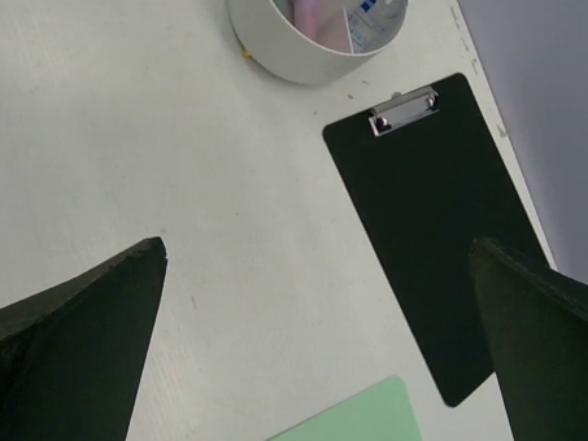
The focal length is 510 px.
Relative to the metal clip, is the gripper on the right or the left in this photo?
Left
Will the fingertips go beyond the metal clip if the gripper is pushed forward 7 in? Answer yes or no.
No
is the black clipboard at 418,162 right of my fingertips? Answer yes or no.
Yes
